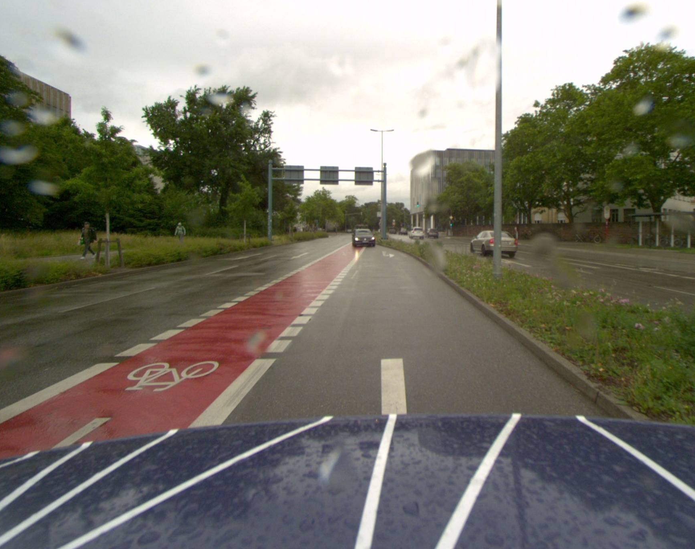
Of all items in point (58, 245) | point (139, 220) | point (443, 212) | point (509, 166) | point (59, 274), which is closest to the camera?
point (59, 274)

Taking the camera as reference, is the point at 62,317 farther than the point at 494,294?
Yes

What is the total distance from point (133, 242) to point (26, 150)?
7.58 meters

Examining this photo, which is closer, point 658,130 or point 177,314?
point 177,314

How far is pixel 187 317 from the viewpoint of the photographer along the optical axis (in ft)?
25.6

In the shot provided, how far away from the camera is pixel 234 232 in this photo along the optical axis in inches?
1611

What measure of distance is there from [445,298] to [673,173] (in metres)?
29.1

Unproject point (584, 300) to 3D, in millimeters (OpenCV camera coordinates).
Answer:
(4204, 462, 6058)

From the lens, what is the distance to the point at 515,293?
7.75m

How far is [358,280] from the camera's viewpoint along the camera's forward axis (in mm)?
11922

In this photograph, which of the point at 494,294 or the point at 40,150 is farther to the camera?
the point at 40,150

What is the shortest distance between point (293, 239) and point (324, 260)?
21.8 m

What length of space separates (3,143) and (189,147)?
23.3 meters

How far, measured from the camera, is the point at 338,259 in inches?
773

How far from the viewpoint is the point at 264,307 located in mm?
8289

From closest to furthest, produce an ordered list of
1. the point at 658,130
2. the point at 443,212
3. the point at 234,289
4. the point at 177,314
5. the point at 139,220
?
the point at 177,314 → the point at 234,289 → the point at 658,130 → the point at 139,220 → the point at 443,212

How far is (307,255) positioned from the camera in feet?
78.1

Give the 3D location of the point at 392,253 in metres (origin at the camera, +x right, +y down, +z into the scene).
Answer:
(2.95, -1.33, 22.65)

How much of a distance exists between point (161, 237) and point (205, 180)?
14.9 metres

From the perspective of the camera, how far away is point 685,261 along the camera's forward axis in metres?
16.3

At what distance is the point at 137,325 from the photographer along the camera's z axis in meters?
7.47

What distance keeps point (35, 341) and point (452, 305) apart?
7.18 metres

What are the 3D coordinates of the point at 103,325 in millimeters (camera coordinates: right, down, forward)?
(-4451, 885, 7614)
